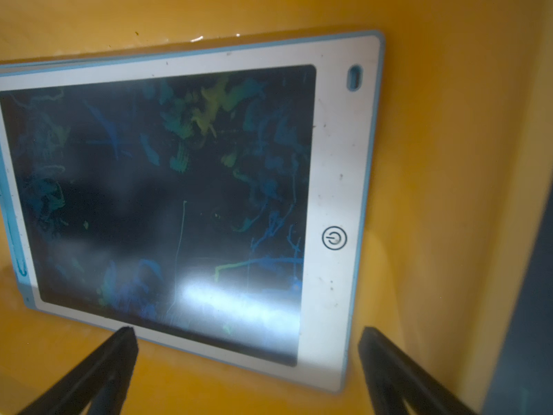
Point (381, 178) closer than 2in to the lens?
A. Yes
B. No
B

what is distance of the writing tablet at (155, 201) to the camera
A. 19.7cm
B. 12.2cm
B

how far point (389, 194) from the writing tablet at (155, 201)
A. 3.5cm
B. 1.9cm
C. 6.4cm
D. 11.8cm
D

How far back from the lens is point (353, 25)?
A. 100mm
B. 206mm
A

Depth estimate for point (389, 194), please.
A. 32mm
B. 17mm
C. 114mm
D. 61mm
C

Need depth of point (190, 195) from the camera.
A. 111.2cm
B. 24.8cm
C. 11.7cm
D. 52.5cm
C

